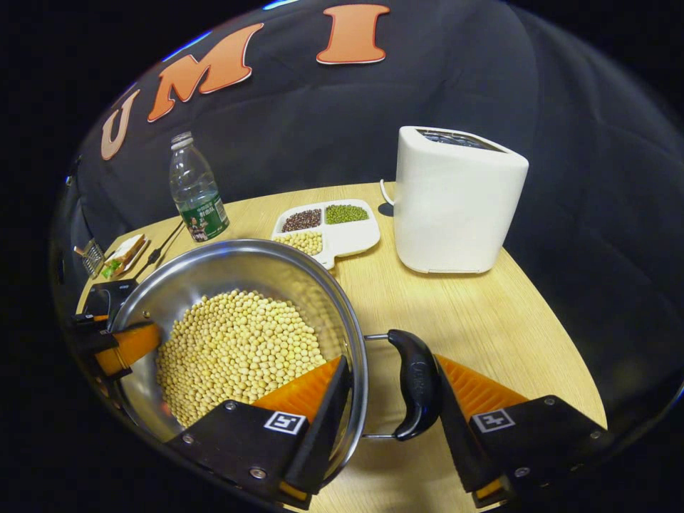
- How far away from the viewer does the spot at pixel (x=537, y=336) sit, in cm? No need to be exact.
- 15 centimeters
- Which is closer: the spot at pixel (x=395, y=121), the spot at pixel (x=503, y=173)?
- The spot at pixel (x=503, y=173)
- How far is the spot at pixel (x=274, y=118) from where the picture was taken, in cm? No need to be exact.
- 42 centimeters
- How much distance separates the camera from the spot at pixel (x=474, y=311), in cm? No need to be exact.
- 20 centimeters
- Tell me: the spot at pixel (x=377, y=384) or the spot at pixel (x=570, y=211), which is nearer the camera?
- The spot at pixel (x=377, y=384)
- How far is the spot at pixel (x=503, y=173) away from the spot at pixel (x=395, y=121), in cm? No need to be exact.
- 41 centimeters
